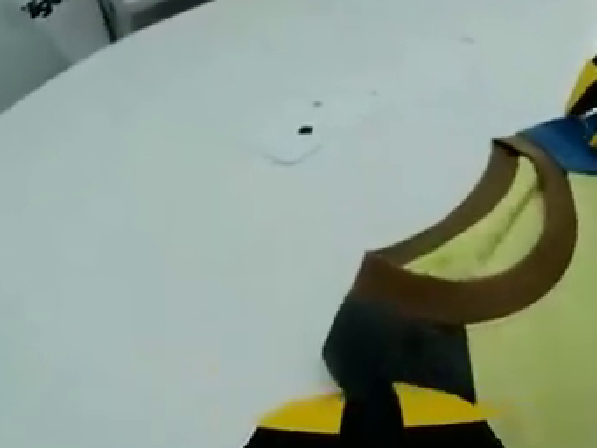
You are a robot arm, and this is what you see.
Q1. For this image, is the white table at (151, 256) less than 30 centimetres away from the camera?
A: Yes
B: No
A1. A

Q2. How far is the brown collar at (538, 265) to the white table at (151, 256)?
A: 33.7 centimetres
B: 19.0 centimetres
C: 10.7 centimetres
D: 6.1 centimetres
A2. B

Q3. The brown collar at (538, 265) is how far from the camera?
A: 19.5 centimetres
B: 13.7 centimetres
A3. B

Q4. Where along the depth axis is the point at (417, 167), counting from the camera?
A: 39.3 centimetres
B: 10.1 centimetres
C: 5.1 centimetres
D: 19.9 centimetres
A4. D

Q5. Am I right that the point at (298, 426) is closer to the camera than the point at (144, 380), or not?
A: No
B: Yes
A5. B

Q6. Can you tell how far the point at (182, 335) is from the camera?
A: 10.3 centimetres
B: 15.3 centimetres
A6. B

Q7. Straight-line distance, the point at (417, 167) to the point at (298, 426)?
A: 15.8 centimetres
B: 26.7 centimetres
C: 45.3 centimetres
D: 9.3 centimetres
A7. A

